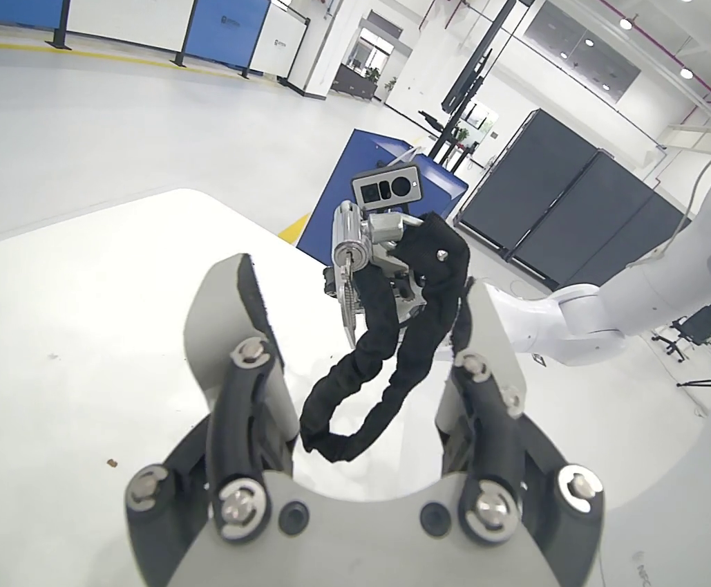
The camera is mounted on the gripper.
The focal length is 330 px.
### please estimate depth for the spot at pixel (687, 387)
3.80 metres

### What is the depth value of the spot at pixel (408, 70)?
5.79 metres

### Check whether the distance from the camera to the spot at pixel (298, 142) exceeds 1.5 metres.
Yes

